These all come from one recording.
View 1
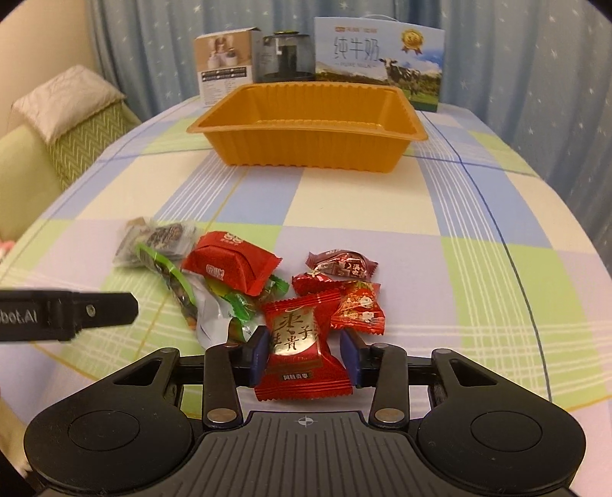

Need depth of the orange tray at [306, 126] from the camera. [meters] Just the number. 0.275
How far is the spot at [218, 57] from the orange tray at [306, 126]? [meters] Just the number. 0.441
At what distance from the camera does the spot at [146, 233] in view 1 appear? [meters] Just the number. 0.228
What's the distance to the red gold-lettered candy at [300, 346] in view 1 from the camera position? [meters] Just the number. 0.127
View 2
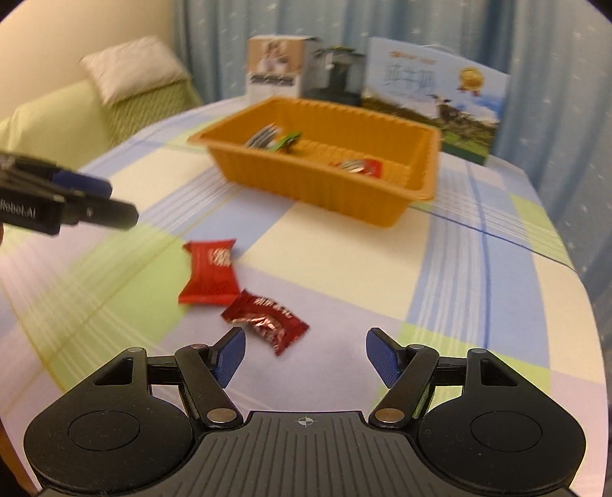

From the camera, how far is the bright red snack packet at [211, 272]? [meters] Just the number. 0.215
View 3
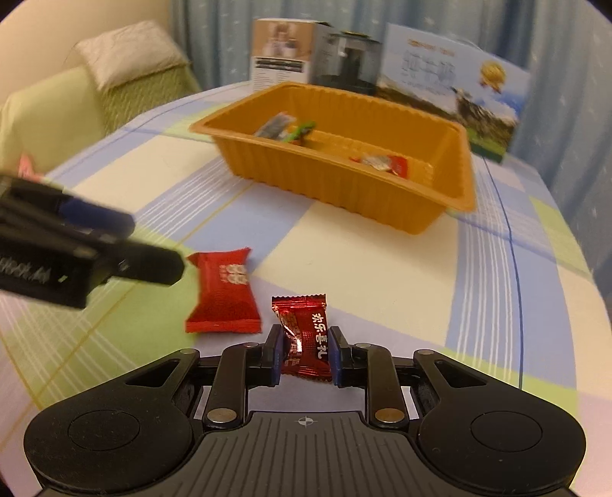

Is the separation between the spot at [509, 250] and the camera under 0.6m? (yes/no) yes
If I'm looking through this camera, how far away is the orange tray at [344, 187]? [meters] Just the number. 0.245
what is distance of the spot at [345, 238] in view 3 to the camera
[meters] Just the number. 0.243
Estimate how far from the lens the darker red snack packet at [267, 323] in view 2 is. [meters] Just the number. 0.186
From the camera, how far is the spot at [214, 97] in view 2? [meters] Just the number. 1.269
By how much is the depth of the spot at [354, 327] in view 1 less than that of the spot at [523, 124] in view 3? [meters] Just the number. 0.317
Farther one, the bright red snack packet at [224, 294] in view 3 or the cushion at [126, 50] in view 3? cushion
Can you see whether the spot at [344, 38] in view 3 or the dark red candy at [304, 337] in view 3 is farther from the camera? spot at [344, 38] in view 3
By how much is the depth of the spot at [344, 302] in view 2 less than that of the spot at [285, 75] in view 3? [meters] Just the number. 0.287
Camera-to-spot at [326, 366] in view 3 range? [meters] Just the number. 0.143
